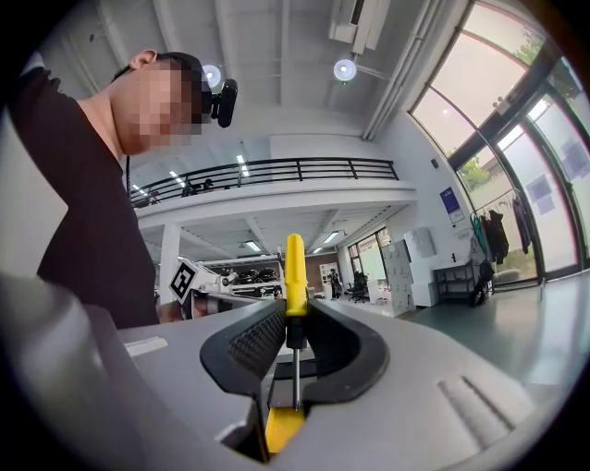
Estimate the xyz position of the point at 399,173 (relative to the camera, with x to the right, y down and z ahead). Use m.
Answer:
(2.755, -1.632, 2.944)

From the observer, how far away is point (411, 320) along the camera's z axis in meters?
1.918

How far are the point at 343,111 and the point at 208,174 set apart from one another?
4449 millimetres

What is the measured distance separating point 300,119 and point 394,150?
9.319 ft

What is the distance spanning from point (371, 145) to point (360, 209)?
83.44 inches

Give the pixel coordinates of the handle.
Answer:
(293, 275)

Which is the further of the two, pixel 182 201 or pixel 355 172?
pixel 355 172

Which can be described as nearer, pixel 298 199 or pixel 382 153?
pixel 298 199

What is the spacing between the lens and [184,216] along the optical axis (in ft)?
7.403

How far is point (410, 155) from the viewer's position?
248.6 cm

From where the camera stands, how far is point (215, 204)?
2.341m

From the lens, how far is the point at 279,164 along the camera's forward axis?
298.4cm

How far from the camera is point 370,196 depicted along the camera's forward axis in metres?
2.535

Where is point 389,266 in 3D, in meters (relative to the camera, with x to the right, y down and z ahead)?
(2.585, 0.861, 3.332)

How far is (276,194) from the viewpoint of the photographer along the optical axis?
243.4cm

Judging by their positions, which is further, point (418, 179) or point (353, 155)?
point (353, 155)

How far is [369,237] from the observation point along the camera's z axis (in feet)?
16.561

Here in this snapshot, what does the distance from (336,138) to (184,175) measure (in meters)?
4.193
